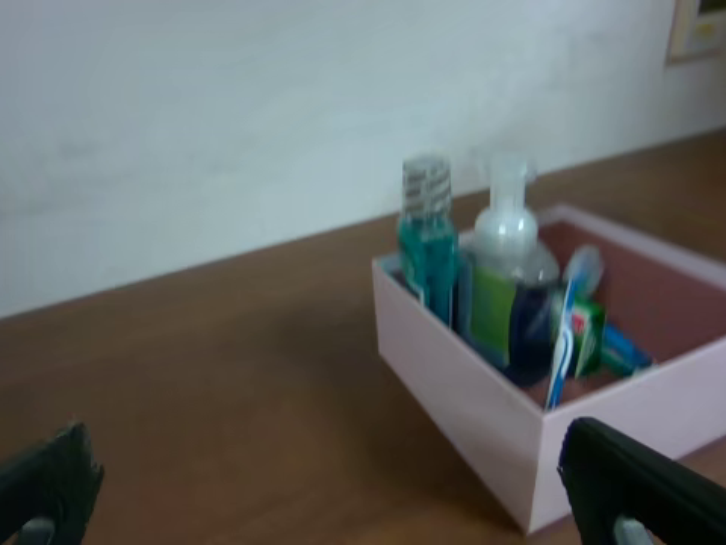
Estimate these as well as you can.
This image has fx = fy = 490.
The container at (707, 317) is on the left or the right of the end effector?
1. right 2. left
1
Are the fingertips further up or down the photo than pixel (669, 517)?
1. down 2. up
2
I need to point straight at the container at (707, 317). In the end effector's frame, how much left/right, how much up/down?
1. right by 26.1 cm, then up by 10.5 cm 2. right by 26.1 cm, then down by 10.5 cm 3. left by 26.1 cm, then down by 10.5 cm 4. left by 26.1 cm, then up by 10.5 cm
2
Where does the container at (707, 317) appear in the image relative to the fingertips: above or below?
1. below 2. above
2
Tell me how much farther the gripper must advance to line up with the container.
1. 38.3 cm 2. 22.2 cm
2
